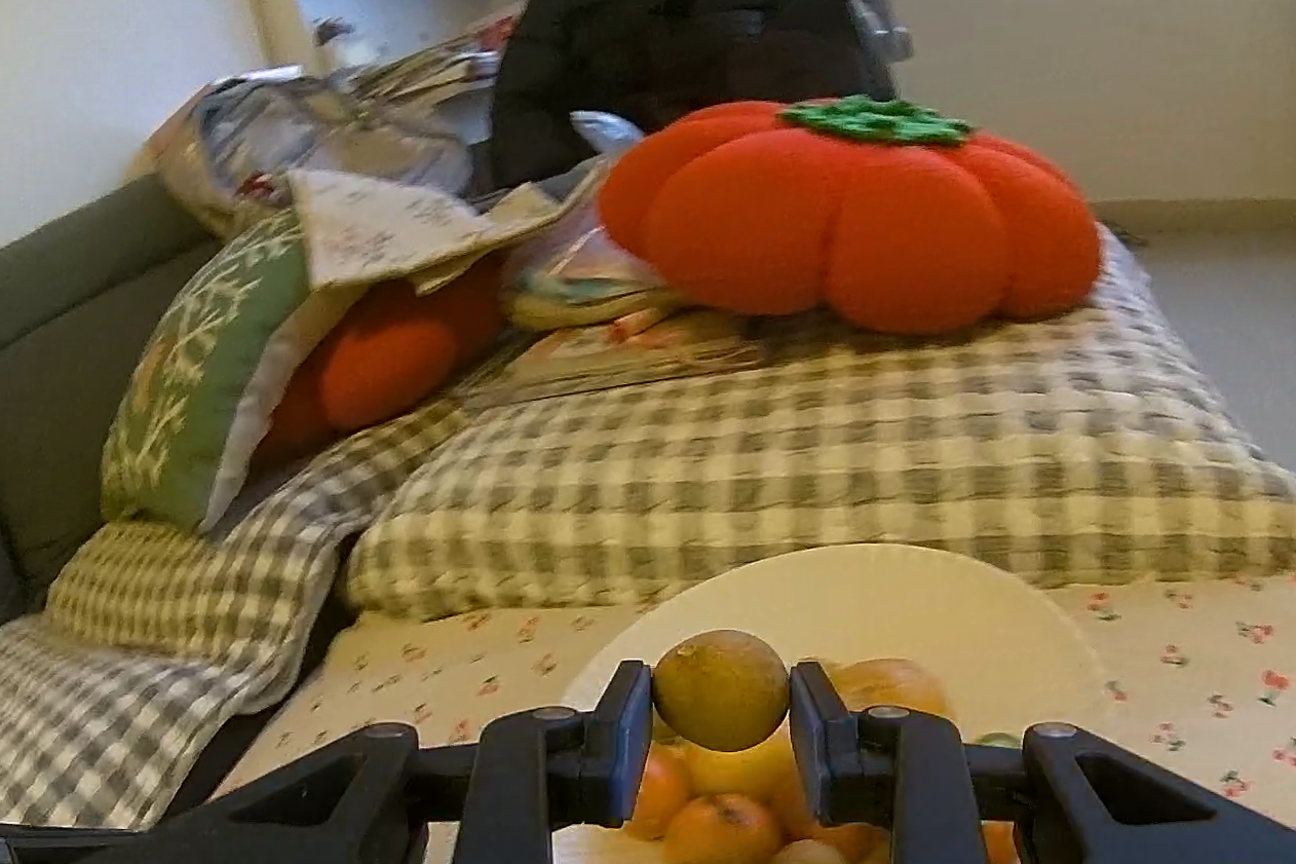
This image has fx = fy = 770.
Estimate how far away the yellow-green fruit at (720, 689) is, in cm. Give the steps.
Real size ≈ 2.3 cm
Edges: (720, 630), (720, 750)
Size in the image = 750 - 630 = 120 px
Distance from the camera = focal length · real size / size in the image = 770 · 2.3 / 120 = 14.8 cm
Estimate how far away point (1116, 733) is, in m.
0.270
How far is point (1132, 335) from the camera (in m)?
0.419
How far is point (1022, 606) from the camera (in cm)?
28.2
